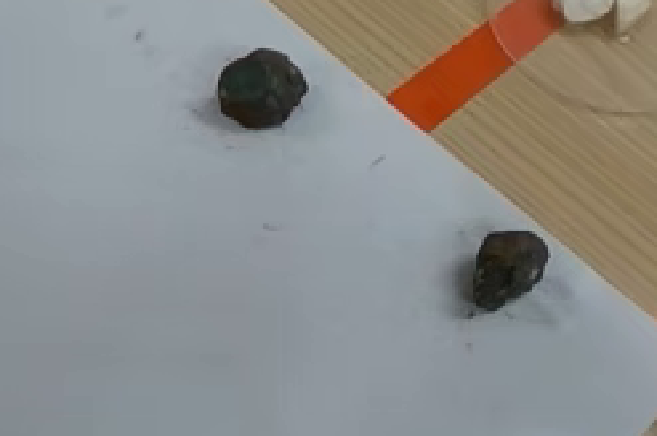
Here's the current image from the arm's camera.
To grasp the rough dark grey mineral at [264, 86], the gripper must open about 1.0 inches.
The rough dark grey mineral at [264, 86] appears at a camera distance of 12.7 inches.
